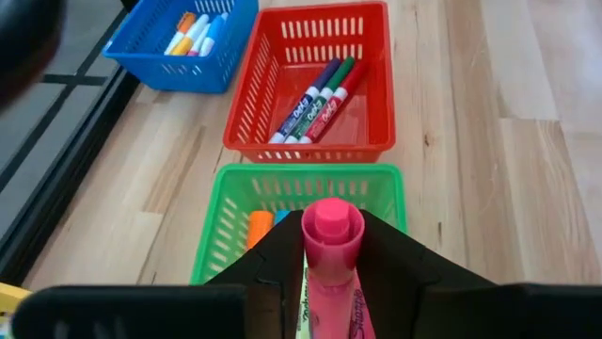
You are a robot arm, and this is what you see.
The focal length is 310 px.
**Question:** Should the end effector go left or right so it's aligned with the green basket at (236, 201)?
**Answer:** left

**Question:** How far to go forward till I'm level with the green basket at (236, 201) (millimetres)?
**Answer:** 88mm

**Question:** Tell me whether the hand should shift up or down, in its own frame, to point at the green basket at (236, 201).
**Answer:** down

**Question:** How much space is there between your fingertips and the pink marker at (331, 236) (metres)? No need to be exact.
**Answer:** 0.02m

